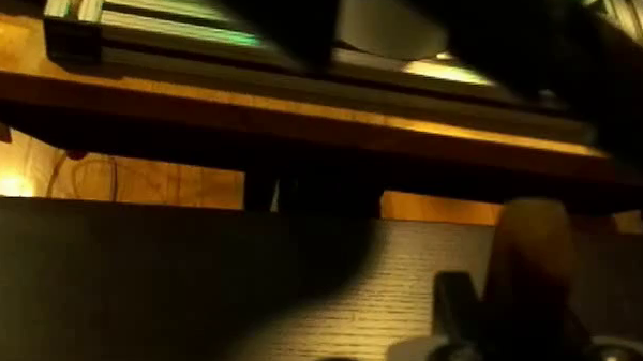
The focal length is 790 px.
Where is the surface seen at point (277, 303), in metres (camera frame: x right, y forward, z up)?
(-0.032, 0.561, -0.089)

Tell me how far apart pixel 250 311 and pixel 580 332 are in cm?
43.2

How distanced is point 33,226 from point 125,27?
156 millimetres

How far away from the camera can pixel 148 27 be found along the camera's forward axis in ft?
1.902

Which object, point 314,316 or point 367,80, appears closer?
point 314,316

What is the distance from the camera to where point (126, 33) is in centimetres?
57.8

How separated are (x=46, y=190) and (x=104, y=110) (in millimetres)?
978

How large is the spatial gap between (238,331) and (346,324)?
3.10 inches

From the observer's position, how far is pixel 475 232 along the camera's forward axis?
0.639m

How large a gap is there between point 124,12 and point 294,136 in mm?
155

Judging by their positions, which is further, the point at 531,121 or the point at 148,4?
the point at 531,121

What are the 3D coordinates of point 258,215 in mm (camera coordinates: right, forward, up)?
(-48, 607, -28)

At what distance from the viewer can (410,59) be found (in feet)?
2.035

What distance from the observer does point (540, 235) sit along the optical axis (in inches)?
5.23

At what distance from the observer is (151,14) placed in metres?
0.592

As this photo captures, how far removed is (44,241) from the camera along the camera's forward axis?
556 millimetres

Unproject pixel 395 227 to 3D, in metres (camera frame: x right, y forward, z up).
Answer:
(0.060, 0.626, -0.038)

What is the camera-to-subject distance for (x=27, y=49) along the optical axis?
0.594 meters

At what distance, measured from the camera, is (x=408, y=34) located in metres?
0.592
